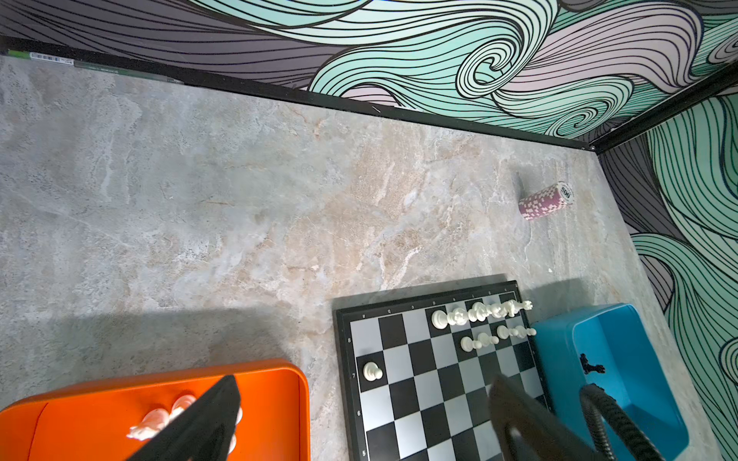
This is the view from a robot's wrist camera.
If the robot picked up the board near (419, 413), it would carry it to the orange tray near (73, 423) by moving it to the left in the frame.
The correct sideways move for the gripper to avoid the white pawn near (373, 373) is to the left.
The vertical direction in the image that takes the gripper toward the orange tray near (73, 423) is down.
